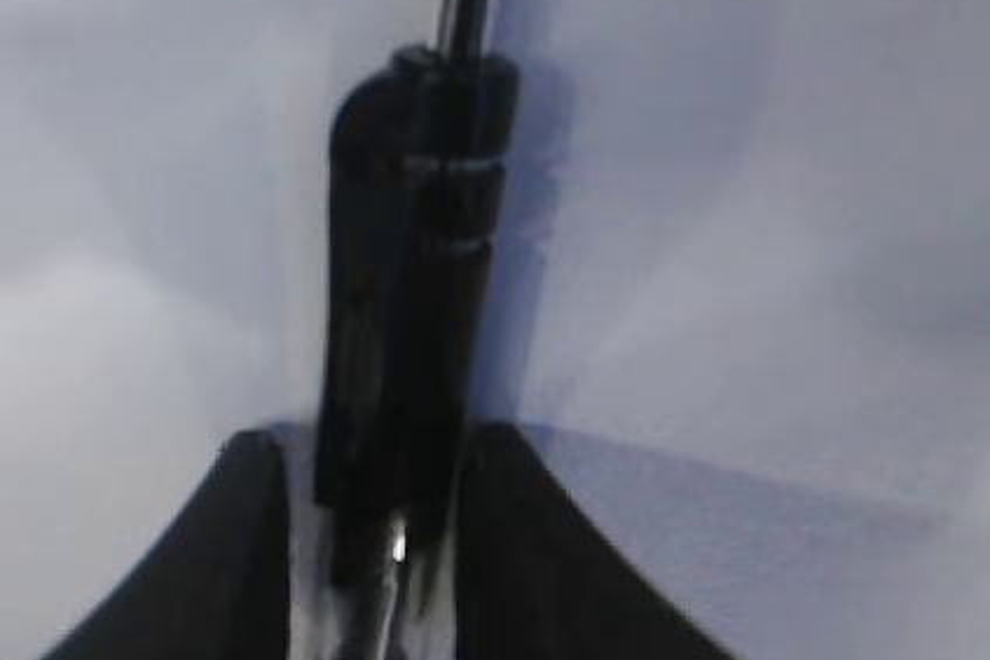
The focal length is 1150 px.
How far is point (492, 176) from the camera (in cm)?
10.2
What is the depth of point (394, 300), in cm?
10.3
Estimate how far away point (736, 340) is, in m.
0.111
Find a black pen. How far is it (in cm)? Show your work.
Pixel: (410, 312)
Opposite edges: (324, 376), (470, 398)
Apparent span = √((470 − 324)² + (398 − 376)²) = 148 px
True span ≈ 1.4 cm
Distance from the camera = focal length × true span ÷ apparent span = 1150 × 1.4 ÷ 148 = 10.9 cm
